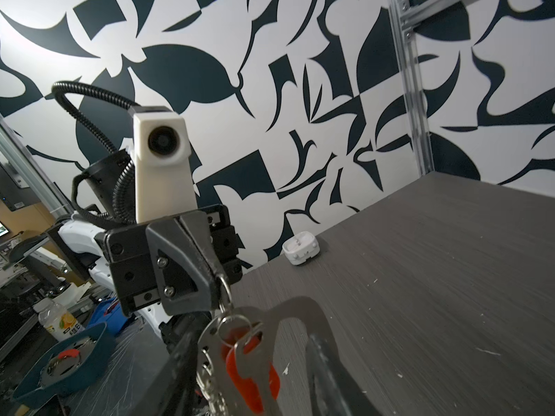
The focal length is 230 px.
hand-frame displacement to the red-tagged key located at 251,368	right: 1 mm, down: 27 mm and forward: 7 mm
